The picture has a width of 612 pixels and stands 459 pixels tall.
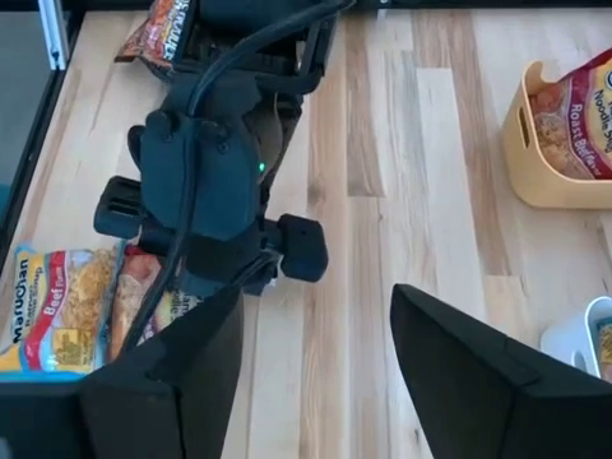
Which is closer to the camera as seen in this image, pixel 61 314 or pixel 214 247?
pixel 214 247

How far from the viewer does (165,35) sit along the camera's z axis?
48.2cm

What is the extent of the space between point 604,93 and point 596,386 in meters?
0.436

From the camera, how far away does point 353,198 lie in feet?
1.490

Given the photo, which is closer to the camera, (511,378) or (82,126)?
(511,378)

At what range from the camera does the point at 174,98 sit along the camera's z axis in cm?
19.4

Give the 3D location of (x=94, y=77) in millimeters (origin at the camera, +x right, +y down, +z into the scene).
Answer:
(-275, -199, 519)

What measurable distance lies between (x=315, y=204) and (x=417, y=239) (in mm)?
112

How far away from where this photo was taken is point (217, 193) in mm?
205

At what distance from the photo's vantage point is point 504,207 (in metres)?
0.452

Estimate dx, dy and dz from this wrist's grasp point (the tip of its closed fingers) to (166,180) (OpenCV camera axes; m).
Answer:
(-0.074, -0.044, 0.095)

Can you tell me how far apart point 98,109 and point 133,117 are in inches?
1.91

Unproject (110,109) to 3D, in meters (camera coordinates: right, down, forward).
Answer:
(-0.245, -0.150, 0.499)

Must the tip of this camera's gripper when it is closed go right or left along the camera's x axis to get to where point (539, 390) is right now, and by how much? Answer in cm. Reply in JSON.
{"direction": "right", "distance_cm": 2.9}

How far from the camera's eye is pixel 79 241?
427 millimetres

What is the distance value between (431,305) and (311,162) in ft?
1.284

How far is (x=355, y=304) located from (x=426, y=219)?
0.396 feet

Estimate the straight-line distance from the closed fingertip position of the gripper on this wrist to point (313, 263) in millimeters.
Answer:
232

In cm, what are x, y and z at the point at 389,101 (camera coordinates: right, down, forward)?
(10.0, -15.5, 50.7)

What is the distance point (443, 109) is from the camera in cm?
50.3

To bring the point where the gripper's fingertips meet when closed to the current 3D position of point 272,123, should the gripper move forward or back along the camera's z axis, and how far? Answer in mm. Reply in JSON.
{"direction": "forward", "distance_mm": 117}

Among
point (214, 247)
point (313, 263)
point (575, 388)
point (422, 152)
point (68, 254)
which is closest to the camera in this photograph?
point (575, 388)

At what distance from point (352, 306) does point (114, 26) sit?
1.633 ft

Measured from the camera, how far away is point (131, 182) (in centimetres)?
31.4

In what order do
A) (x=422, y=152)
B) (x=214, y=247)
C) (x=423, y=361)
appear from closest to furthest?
(x=423, y=361)
(x=214, y=247)
(x=422, y=152)

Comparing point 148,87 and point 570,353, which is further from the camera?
point 148,87

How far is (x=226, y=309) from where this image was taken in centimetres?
8.7
